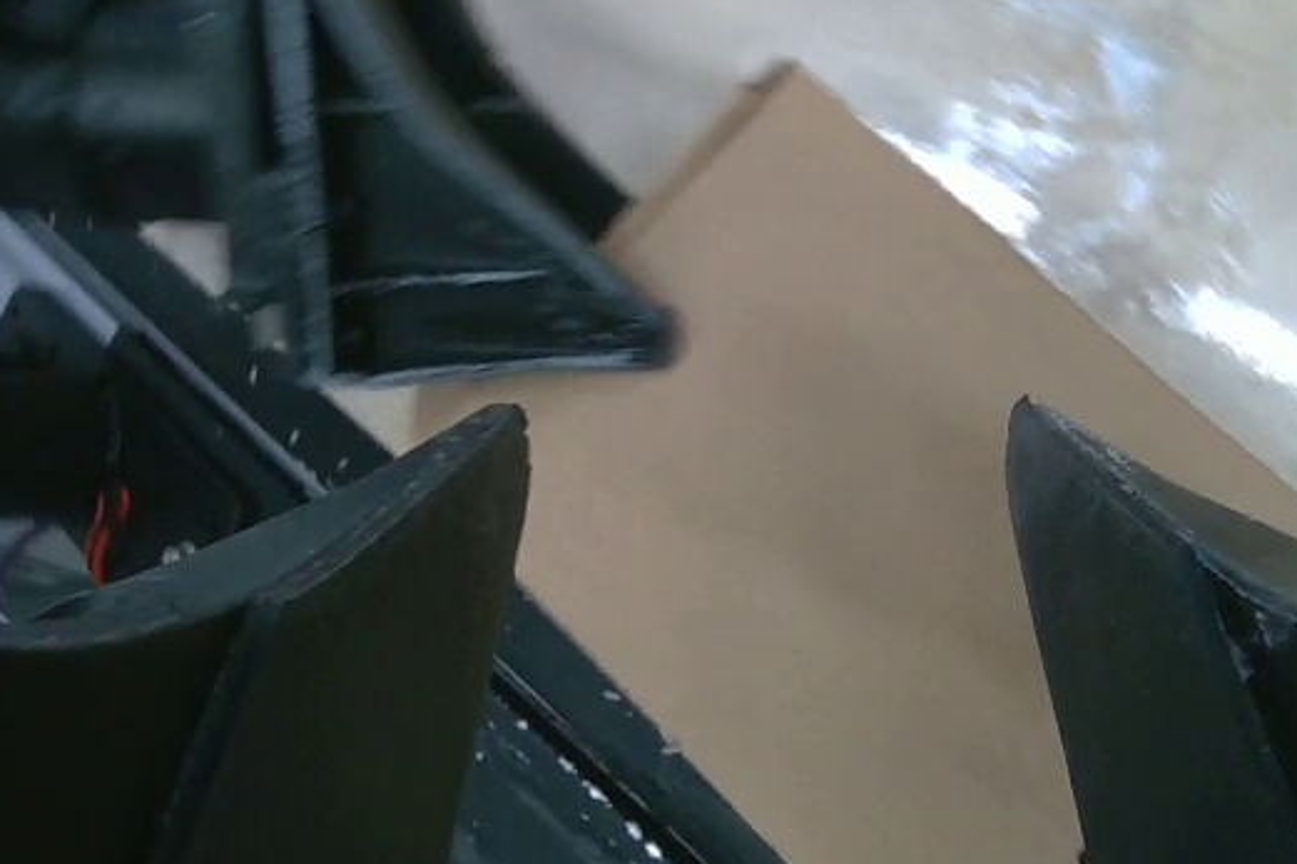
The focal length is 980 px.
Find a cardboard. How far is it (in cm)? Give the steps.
Pixel: (877, 541)
Edge pixels: (671, 736), (1053, 287)
Apparent span = sqrt((1053 - 671)^2 + (736 - 287)^2) = 590 px
Real span: about 13.9 cm
Distance = focal length * real span / apparent span = 980 * 13.9 / 590 = 23.1 cm
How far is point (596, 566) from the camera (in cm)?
24.1
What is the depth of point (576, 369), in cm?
25.1
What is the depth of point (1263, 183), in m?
0.271
